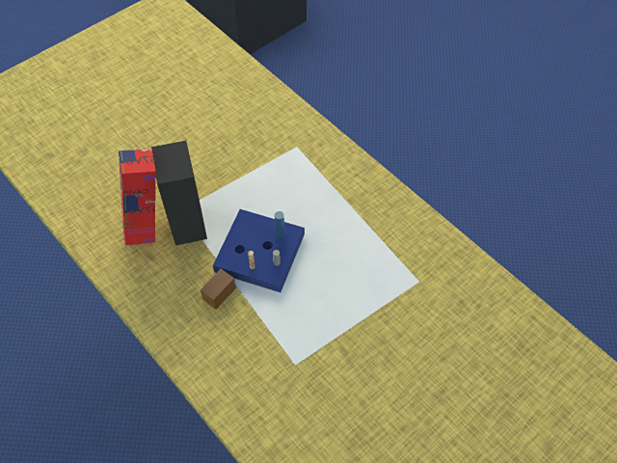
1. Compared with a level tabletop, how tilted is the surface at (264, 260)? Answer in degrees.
0°
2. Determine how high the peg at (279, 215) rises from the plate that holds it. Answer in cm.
5.8 centimetres
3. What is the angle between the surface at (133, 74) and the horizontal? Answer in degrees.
0°
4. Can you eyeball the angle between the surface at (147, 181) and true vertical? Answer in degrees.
0°
